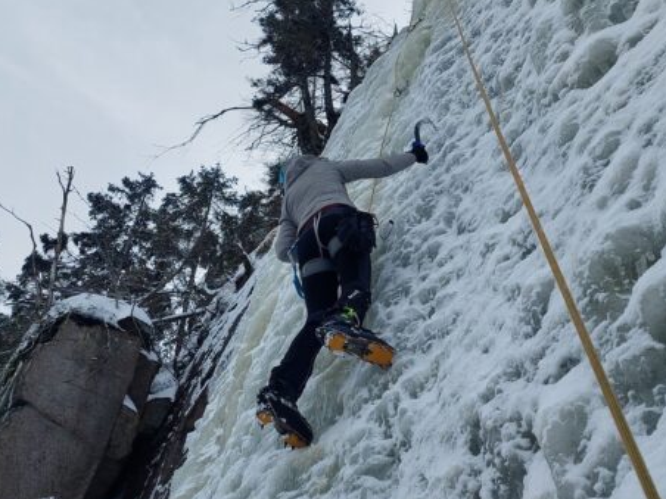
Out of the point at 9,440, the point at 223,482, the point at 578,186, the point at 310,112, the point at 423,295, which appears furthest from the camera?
the point at 310,112

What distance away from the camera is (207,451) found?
6147 millimetres

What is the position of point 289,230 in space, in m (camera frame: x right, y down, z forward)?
(-0.30, -0.13, 5.46)

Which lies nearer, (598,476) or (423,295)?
(598,476)

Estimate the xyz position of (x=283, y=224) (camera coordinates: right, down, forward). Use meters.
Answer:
(-0.35, -0.18, 5.53)

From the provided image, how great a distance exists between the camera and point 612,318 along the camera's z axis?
2.80m

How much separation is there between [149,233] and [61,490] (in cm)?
1030

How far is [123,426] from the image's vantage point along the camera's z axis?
972cm

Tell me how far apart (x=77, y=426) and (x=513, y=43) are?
6825 mm

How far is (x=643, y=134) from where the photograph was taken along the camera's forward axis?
3.29 meters

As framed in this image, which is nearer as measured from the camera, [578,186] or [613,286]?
[613,286]

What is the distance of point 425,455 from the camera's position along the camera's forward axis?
3332mm

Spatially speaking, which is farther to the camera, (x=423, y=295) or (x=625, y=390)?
(x=423, y=295)

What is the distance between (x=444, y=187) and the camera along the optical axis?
16.6 feet

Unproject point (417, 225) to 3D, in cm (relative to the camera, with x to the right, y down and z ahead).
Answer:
(53, -15, 500)

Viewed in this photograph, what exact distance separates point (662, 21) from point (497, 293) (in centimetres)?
152

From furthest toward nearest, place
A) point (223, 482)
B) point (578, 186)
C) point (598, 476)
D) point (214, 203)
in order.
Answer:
point (214, 203) → point (223, 482) → point (578, 186) → point (598, 476)

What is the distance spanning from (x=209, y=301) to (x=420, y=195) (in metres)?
9.06

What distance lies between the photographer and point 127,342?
33.7 ft

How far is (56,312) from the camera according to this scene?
10.3 meters

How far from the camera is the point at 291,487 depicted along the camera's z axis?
4.12 m

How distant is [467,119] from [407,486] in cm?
300

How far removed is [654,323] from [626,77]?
1.59 metres
